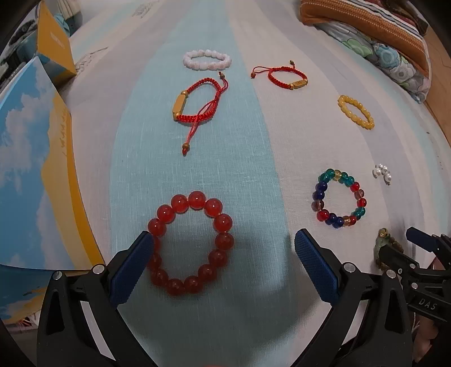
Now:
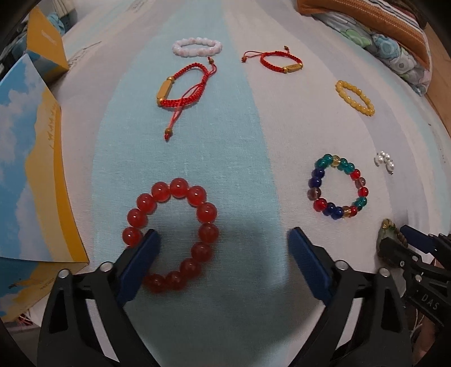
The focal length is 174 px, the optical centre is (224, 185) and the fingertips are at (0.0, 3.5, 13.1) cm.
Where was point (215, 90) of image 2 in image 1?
[228, 106]
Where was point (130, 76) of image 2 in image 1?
[143, 86]
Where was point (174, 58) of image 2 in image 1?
[185, 70]
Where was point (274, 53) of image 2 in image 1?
[281, 68]
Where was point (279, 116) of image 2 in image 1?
[286, 133]
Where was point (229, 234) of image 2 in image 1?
[243, 242]
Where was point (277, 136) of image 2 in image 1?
[284, 151]
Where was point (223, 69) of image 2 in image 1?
[233, 84]
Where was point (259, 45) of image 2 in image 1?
[266, 59]
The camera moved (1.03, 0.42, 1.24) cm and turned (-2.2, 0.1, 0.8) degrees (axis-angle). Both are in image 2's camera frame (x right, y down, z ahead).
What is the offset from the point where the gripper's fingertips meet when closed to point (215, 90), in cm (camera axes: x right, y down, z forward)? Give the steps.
Same point in image 1: (228, 106)
Lens distortion: too large to triangulate
Depth by eye ~ 14.8 cm
Right of the camera ~ -0.8 cm
Down from the camera ~ -9.1 cm
From the fingertips = (right, down, depth) - fingertips = (-0.8, -9.1, 14.8) - (0.0, 3.5, 13.1) = (-0.8, -12.6, 1.7) cm
Is that point where the fingertips would close? no
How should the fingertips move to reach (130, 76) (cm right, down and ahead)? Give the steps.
Same point in image 1: (143, 86)
Lens distortion: too large to triangulate
Depth by eye ~ 15.9 cm
Right of the camera ~ -11.5 cm
Down from the camera ~ -13.4 cm
From the fingertips = (right, down, depth) - fingertips = (-11.5, -13.4, 15.9) - (0.0, 3.5, 13.1) = (-11.5, -16.9, 2.8) cm
Is that point where the fingertips would close? no
